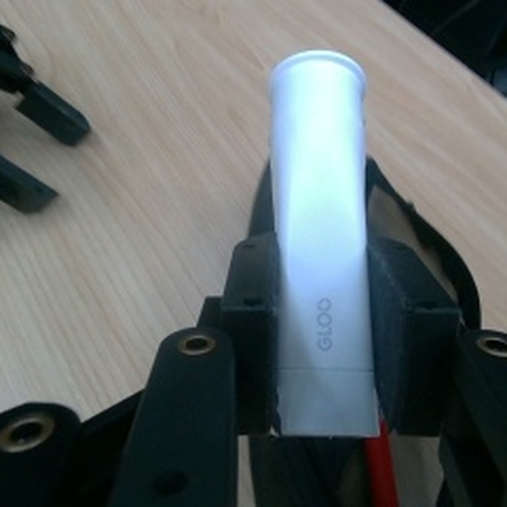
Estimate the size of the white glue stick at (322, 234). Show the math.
Physical size ≈ 8.6 cm
Endpoints: (318, 51), (328, 433)
Size in the image = √((328 − 318)² + (433 − 51)²) = 382 px
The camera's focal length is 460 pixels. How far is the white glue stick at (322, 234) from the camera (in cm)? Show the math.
Depth = focal length × physical size ÷ size in the image = 460 × 8.6 ÷ 382 = 10.4 cm
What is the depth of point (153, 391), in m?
0.06
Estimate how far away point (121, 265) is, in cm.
25.1
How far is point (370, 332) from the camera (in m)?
0.09
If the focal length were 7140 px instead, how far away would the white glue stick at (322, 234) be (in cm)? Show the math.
Depth = focal length × physical size ÷ size in the image = 7140 × 8.6 ÷ 382 = 160.7 cm
